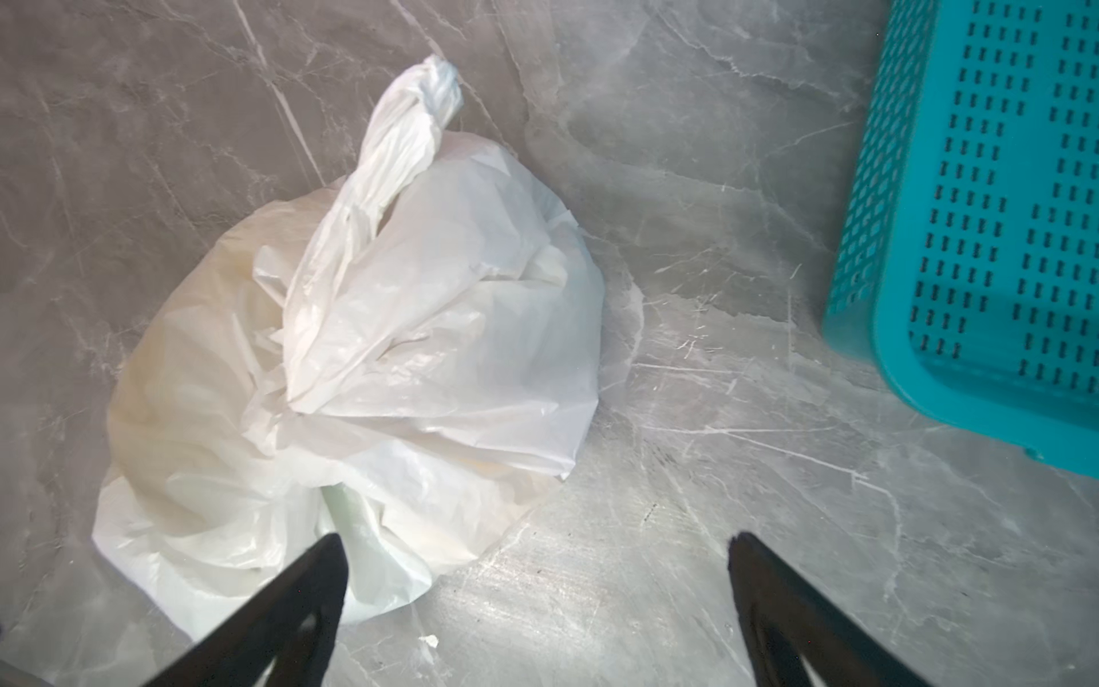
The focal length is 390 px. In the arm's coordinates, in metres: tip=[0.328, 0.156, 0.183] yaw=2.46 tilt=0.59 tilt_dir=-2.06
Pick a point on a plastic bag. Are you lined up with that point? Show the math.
Plastic bag: pixel (356, 382)
Spot straight below the gripper: (566, 466)
Gap right in the picture: about -0.080 m
Gap up in the picture: about 0.040 m
Picture right, in the arm's axes = (cos(yaw), sin(yaw)) = (cos(2.46), sin(2.46)) = (-0.777, 0.630)
Picture up, in the arm's axes = (-sin(yaw), cos(yaw)) = (-0.630, -0.777)
Move = gap right * picture right + gap up * picture up = -0.080 * (-0.777, 0.630) + 0.040 * (-0.630, -0.777) = (0.037, -0.081) m
New position = tip + move = (0.328, 0.156) + (0.037, -0.081) = (0.365, 0.075) m
Length of the move = sqrt(0.037^2 + (-0.081)^2) = 0.089 m
Lined up (within 0.02 m)? 0.089 >= 0.02, so no
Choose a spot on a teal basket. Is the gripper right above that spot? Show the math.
Teal basket: pixel (963, 299)
Spot straight below the gripper: (566, 466)
Gap right in the picture: about 0.248 m
Gap up in the picture: about 0.091 m
Picture right, in the arm's axes = (cos(yaw), sin(yaw)) = (cos(2.46), sin(2.46)) = (-0.777, 0.630)
Picture up, in the arm's axes = (-sin(yaw), cos(yaw)) = (-0.630, -0.777)
Move = gap right * picture right + gap up * picture up = 0.248 * (-0.777, 0.630) + 0.091 * (-0.630, -0.777) = (-0.250, 0.086) m
New position = tip + move = (0.328, 0.156) + (-0.250, 0.086) = (0.078, 0.242) m
Length of the move = sqrt((-0.250)^2 + 0.086^2) = 0.264 m
Lined up (within 0.02 m)? 0.264 >= 0.02, so no
